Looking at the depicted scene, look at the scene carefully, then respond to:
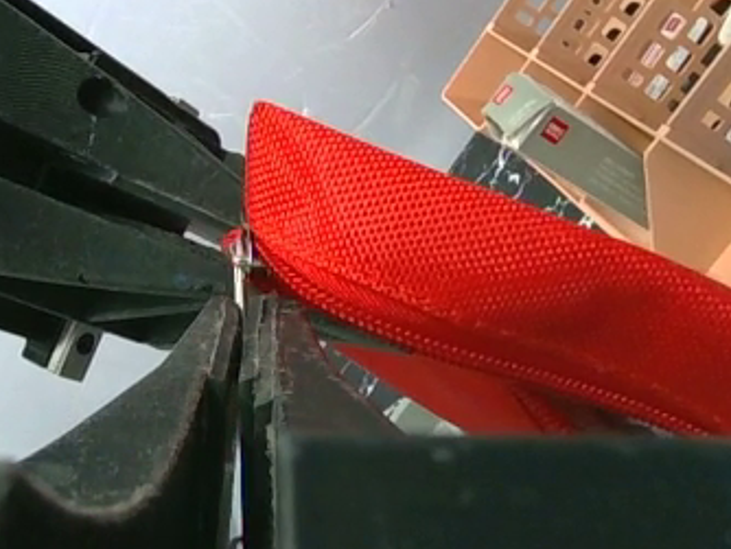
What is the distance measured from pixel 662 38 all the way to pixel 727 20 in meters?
0.04

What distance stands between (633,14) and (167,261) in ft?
1.69

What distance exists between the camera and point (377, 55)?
0.77m

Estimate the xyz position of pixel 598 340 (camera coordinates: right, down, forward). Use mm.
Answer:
(38, 11, 147)

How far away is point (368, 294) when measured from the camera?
5.54 inches

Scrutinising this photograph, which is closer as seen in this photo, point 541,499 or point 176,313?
point 541,499

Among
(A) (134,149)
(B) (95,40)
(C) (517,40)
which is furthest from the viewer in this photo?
(B) (95,40)

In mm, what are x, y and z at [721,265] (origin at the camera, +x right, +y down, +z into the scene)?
(202, -6, 509)

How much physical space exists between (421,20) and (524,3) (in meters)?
0.13

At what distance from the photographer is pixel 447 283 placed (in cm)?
14.0

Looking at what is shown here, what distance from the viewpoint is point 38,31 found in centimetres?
16.0

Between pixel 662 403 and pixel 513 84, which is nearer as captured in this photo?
pixel 662 403

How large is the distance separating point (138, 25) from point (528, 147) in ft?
1.28

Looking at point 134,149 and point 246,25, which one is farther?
point 246,25

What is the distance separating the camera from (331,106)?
0.78 meters

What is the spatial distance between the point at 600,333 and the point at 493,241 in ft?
0.08

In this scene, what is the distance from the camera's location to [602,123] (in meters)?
0.52

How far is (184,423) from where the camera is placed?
88mm

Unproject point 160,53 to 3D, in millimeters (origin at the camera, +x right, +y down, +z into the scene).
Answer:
(-177, -191, 722)

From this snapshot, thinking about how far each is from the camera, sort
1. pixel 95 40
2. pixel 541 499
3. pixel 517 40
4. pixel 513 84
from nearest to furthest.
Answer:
1. pixel 541 499
2. pixel 513 84
3. pixel 517 40
4. pixel 95 40

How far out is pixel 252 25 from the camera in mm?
729

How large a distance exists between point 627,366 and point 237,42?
2.108 ft

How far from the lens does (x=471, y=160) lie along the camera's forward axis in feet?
2.57
